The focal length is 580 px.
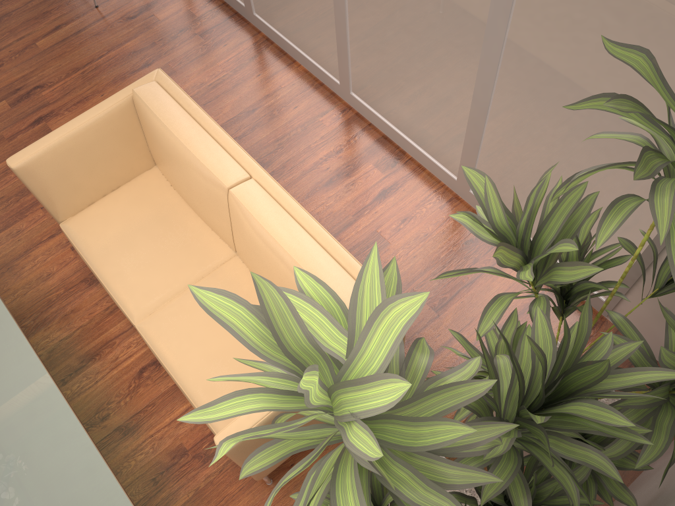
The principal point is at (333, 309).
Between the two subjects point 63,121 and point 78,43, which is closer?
point 63,121

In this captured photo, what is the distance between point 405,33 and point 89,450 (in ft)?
7.77

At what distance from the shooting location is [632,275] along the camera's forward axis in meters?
2.61

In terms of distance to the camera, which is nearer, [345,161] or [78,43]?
[345,161]

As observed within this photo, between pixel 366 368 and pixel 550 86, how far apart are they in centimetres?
188

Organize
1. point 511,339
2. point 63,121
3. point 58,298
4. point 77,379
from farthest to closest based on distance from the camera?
point 63,121 → point 58,298 → point 77,379 → point 511,339

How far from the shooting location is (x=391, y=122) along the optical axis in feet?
11.3

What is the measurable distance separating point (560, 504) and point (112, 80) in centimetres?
379

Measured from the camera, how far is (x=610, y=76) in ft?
6.78

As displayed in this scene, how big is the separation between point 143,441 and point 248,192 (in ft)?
4.43

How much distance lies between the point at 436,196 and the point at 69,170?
196cm

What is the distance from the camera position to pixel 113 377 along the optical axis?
3031 mm

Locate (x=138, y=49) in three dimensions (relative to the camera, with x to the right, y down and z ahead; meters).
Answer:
(-1.37, -1.83, 4.10)

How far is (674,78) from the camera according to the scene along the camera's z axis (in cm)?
188

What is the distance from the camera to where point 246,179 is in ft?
8.25

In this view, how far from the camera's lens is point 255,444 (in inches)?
84.7

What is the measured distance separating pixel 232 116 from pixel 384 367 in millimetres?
3265

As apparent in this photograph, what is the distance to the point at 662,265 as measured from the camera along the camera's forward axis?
70.8 inches

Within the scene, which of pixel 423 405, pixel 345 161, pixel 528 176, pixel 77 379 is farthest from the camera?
pixel 345 161

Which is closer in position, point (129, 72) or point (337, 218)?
point (337, 218)

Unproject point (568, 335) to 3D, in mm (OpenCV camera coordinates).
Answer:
(590, 66, 1459)

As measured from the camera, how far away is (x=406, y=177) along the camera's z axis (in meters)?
3.46

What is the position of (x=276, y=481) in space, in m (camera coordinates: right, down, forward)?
(-0.27, 0.81, 2.74)
